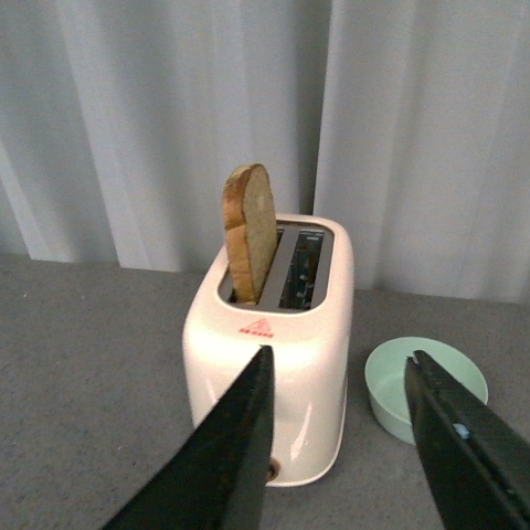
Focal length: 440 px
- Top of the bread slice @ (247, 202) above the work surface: 24.2 cm
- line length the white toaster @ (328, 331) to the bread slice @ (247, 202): 12.2 cm
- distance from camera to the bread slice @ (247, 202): 35.3 cm
